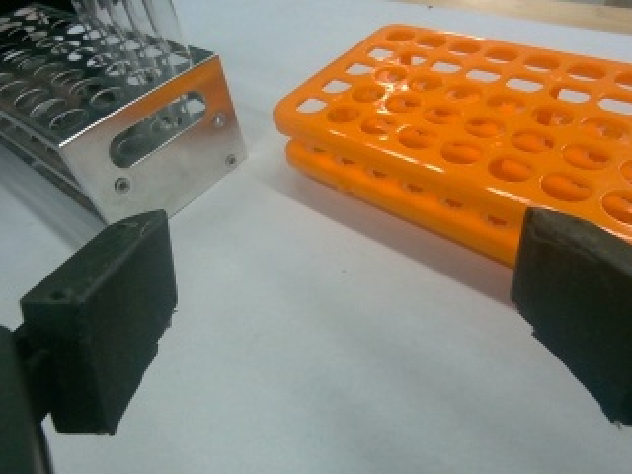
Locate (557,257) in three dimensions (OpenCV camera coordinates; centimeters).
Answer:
(4.6, 0.4, 8.2)

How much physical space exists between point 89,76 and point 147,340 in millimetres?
219

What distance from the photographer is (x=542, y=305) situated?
0.088 metres

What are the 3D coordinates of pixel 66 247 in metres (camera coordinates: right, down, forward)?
(-0.151, 0.007, 0.258)

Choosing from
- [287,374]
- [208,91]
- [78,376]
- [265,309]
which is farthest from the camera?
[208,91]

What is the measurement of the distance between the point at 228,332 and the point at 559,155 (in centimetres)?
16.7

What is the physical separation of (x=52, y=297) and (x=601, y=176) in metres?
0.189

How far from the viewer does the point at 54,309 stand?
0.063 m

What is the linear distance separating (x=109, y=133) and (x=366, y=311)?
0.153 metres

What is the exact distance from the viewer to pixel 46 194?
29.9 cm

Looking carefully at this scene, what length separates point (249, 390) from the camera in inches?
7.14

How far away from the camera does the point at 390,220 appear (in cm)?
23.7

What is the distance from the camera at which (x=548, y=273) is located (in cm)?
8.5

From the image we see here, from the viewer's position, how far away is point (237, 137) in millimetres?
279

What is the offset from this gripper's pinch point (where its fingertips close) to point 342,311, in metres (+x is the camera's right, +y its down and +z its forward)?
(0.004, 0.028, 0.089)

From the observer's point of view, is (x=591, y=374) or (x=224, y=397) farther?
(x=224, y=397)

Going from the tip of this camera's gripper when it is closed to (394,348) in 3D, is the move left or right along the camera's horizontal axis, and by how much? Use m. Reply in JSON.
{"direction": "right", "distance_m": 0.025}

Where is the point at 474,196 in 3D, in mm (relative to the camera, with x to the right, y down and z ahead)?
(67, -17, 180)

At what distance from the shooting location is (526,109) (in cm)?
20.6

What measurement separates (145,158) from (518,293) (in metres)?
0.203

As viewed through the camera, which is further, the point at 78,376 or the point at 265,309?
the point at 265,309

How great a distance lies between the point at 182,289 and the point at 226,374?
5.7cm

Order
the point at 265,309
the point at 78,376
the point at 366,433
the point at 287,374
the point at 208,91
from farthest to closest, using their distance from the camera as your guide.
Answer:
the point at 208,91 → the point at 265,309 → the point at 287,374 → the point at 366,433 → the point at 78,376

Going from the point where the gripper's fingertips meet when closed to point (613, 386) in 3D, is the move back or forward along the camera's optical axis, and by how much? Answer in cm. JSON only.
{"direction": "back", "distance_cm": 4.1}

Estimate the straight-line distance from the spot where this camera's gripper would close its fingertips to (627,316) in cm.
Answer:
6.1

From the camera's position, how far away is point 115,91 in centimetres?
22.8

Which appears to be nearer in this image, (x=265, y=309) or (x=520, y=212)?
(x=520, y=212)
